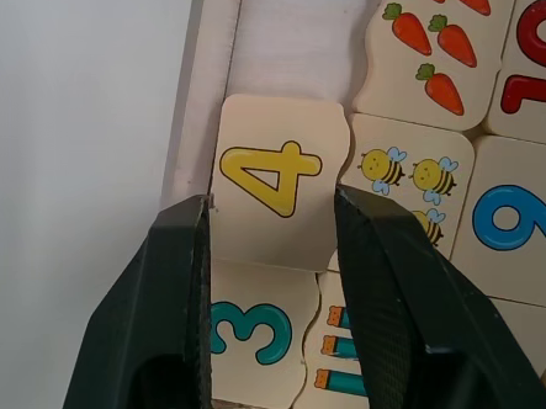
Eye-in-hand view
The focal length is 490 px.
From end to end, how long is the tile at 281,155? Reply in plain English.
The longest side of the tile at 281,155 is approximately 3.6 cm.
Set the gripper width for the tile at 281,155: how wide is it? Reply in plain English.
To grasp the tile at 281,155, the gripper must open about 2.6 cm.
